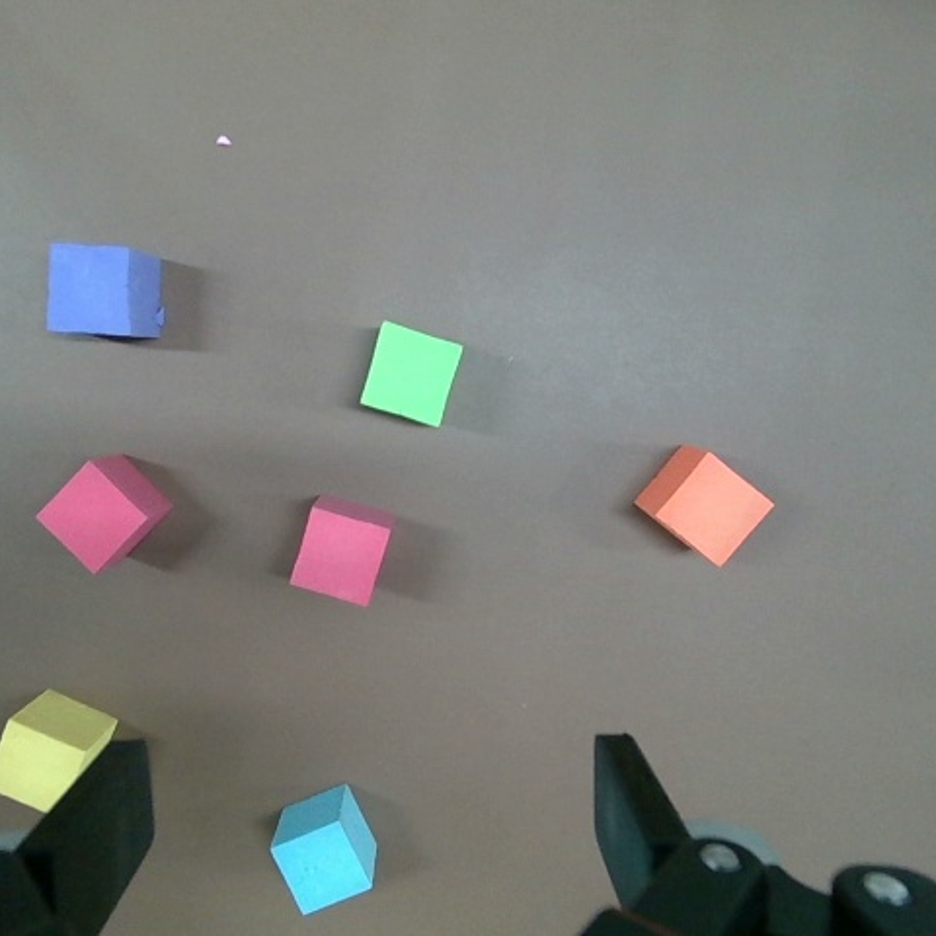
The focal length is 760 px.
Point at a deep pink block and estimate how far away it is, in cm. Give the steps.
Pixel: (104, 511)
Edges: (68, 547), (141, 473)
Size in pixels = √((141 − 68)² + (547 − 473)²) = 104 px
True size ≈ 7.5 cm
Depth = focal length × true size ÷ size in pixels = 760 × 7.5 ÷ 104 = 54.8 cm
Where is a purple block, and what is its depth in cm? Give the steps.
Pixel: (104, 287)
Edges: (50, 288), (161, 293)
Size in pixels = √((161 − 50)² + (293 − 288)²) = 111 px
True size ≈ 7.6 cm
Depth = focal length × true size ÷ size in pixels = 760 × 7.6 ÷ 111 = 52.0 cm
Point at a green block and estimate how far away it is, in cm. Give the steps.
Pixel: (412, 371)
Edges: (399, 414), (423, 333)
Size in pixels = √((423 − 399)² + (414 − 333)²) = 84 px
True size ≈ 5.8 cm
Depth = focal length × true size ÷ size in pixels = 760 × 5.8 ÷ 84 = 52.5 cm
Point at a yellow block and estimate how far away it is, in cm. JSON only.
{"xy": [53, 740], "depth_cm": 56.1}
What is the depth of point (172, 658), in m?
0.616
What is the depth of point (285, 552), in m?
0.603
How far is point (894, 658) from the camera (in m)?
0.597
